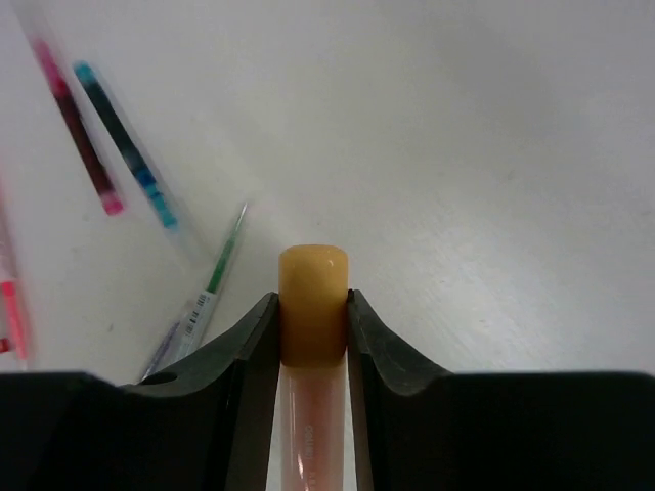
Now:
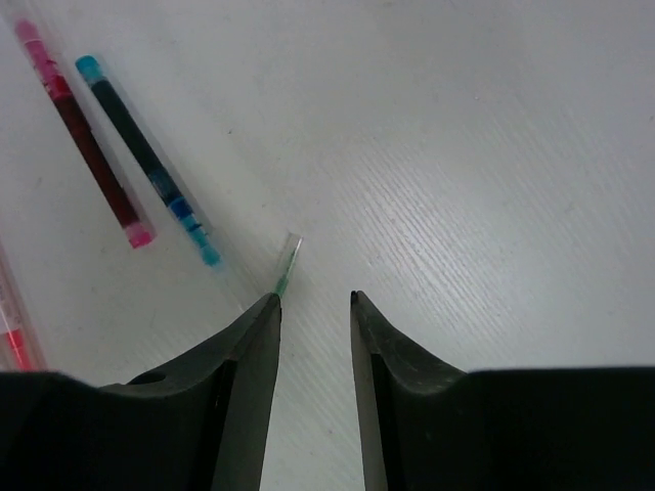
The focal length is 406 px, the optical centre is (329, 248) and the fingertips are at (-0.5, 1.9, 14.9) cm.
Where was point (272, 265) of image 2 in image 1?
[221, 228]
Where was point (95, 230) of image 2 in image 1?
[80, 200]
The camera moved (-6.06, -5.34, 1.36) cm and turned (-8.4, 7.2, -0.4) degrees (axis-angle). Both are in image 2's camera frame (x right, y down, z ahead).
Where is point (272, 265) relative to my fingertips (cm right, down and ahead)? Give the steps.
Match in image 1: (221, 228)
Lens distortion: small
Corrected for the turn = (221, 228) rotated by (8.4, -7.2, 0.4) degrees = (162, 164)
Disparity in x = 162 - 272 = -110 px
Pixels from centre = 162 - 329 = -167 px
Depth = (focal length * move right - pixels from centre * move ahead) / disparity = (406 * (-6.06) - (-167) * 1.36) / (-110) = (-2460.36 - (-227.12)) / (-110) = -2233.24 / (-110) = 20.3 cm
Right of the camera = (x - centre x) * depth / focal length = (272 - 329) * 20.3 / 406 = -2.9 cm
Down from the camera = (y - centre y) * depth / focal length = (265 - 248) * 20.3 / 406 = 0.9 cm
From the fingertips = (right, down, depth) - fingertips = (-2.9, 0.9, 20.3) - (-0.5, 1.9, 14.9) = (-2.4, -1.0, 5.4) cm
Would the fingertips close on that exact spot? no
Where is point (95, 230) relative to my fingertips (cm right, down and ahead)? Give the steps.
Match in image 1: (80, 200)
Lens distortion: small
Corrected for the turn = (80, 200) rotated by (8.4, -7.2, 0.4) degrees = (-5, 128)
Disparity in y = 128 - 230 = -102 px
Pixels from centre = 128 - 248 = -120 px
Depth = (focal length * move down - pixels from centre * move ahead) / disparity = (406 * (-5.34) - (-120) * 1.36) / (-102) = (-2168.04 - (-163.2)) / (-102) = -2004.84 / (-102) = 19.7 cm
Right of the camera = (x - centre x) * depth / focal length = (95 - 329) * 19.7 / 406 = -11.4 cm
Down from the camera = (y - centre y) * depth / focal length = (230 - 248) * 19.7 / 406 = -0.9 cm
From the fingertips = (right, down, depth) - fingertips = (-11.4, -0.9, 19.7) - (-0.5, 1.9, 14.9) = (-10.9, -2.8, 4.8) cm
Would the fingertips close on that exact spot? no
